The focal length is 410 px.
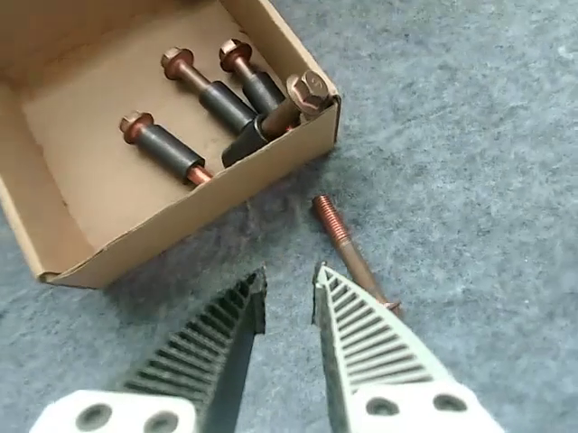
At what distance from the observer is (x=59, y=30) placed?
0.24 metres

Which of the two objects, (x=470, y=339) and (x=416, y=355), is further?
(x=470, y=339)

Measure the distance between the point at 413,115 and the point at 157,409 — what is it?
0.679 feet

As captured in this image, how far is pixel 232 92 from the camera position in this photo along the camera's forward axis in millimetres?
231

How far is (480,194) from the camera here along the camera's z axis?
0.22 meters

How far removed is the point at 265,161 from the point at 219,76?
3.47 inches

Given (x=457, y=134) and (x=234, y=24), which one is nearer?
(x=457, y=134)

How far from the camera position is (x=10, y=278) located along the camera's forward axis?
226 millimetres

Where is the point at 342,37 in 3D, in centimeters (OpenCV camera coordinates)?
(3.3, -11.0, 25.0)

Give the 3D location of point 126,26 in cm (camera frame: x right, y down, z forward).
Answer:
(-10.5, -12.3, 26.5)

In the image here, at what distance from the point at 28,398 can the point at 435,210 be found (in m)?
0.23

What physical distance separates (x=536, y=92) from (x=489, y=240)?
0.09 meters

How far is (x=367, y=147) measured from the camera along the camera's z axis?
0.23 meters

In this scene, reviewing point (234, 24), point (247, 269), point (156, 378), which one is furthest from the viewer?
point (234, 24)

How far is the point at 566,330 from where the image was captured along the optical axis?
7.75 inches

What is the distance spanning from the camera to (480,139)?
225 mm

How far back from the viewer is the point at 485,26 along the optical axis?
24.4 centimetres
